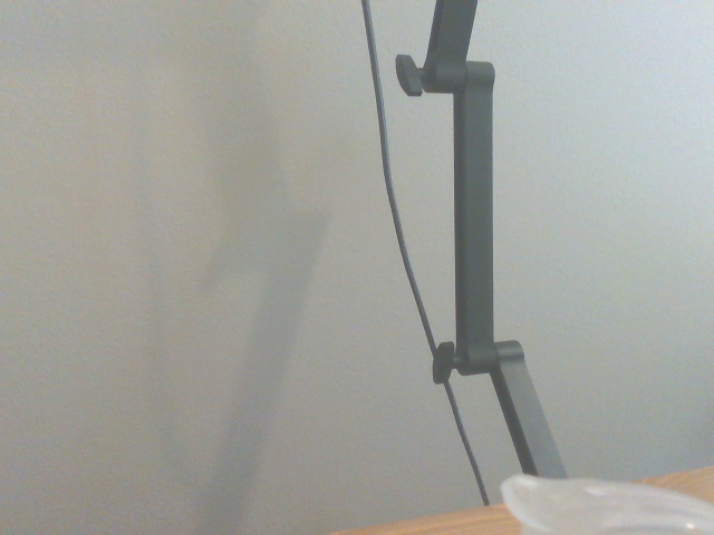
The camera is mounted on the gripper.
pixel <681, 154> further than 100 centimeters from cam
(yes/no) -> No
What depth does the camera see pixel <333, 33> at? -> About 61.8 centimeters
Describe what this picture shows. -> A dark jointed arm with adjustment knobs and a thin cable stands in front of a pale wall, with part of a wooden surface and a whitish translucent object at the bottom.
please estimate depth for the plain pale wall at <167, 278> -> About 64.3 centimeters
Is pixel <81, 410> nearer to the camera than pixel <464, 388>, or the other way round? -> Pixel <81, 410>
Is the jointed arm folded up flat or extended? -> The arm is extended, with slight bends at its joints.
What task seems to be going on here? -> No clear task is visible
